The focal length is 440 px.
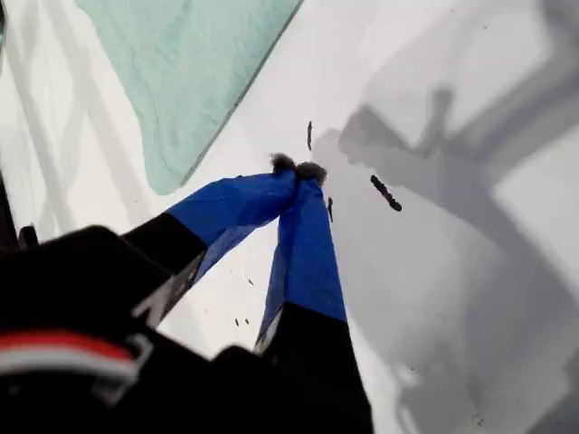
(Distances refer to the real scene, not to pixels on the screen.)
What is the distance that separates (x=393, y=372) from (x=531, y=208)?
91mm

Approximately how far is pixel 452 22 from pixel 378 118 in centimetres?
4.1

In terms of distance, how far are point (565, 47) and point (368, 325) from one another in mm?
125

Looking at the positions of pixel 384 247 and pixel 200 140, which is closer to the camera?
pixel 384 247

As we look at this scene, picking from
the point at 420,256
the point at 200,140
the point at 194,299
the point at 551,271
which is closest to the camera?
the point at 551,271

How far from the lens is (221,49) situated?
222 mm

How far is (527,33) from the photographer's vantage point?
0.13 metres

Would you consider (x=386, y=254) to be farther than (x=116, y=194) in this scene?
No

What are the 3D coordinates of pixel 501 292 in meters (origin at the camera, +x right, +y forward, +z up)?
(0.072, 0.150, -0.025)

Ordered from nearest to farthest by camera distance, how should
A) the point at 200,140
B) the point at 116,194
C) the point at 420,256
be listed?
the point at 420,256 < the point at 200,140 < the point at 116,194

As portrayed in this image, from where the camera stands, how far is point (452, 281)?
162mm

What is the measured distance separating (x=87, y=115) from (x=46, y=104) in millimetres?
92

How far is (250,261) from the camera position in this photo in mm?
246

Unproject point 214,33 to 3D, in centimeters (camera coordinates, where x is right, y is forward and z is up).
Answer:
(-3.6, 22.3, 9.2)

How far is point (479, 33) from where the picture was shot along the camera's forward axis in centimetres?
14.0

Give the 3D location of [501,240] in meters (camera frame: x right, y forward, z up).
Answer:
(0.071, 0.147, -0.008)

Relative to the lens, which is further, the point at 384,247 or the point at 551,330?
the point at 384,247

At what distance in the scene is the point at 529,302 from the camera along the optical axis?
0.474 ft

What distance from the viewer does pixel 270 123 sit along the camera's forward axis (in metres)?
0.21

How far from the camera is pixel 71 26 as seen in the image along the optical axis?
35.0 cm

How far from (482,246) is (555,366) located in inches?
1.71

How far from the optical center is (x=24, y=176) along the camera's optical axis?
0.52 m

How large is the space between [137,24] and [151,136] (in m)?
0.07
